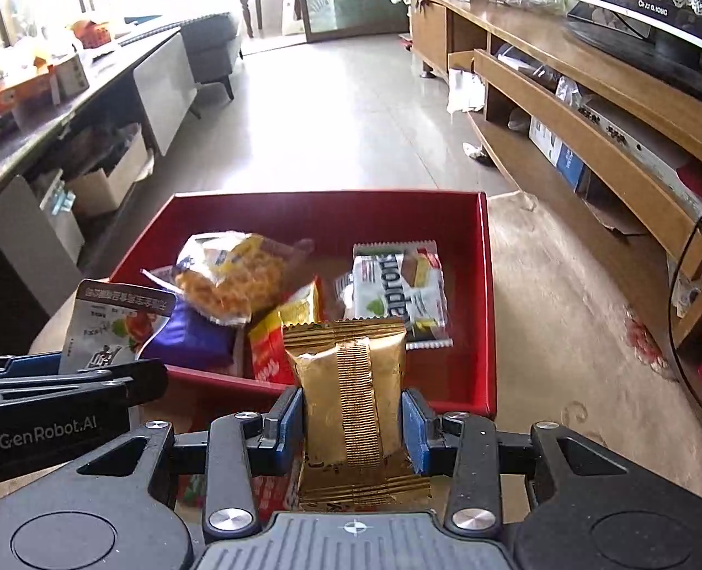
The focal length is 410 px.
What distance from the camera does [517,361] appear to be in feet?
0.89

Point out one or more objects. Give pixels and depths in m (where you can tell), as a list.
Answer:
- gold snack packet [351, 399]: 0.134 m
- silver pouch [108, 327]: 0.179 m
- red-yellow packet [274, 344]
- red box [489, 316]: 0.219 m
- red snack packet [274, 493]: 0.222 m
- beige-covered table [577, 327]: 0.284 m

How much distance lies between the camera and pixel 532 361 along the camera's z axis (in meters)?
0.27

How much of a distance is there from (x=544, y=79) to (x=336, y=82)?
3.805 ft

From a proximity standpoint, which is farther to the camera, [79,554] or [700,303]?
[700,303]

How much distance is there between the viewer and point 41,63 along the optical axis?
0.69 metres

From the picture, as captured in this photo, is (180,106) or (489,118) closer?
(489,118)

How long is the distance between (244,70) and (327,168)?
4.342ft

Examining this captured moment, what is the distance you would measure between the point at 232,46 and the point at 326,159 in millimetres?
905

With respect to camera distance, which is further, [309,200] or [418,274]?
[309,200]

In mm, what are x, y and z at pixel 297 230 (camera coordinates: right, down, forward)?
(-47, -47, 353)

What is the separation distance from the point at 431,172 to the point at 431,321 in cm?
81.1

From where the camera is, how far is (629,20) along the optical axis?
0.61 metres

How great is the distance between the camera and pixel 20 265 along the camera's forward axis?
0.42 meters

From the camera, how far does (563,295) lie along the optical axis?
1.003ft

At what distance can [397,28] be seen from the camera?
7.498ft

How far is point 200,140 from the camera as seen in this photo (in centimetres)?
129.4

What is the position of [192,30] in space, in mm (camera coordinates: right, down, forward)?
(-607, -988, 1281)
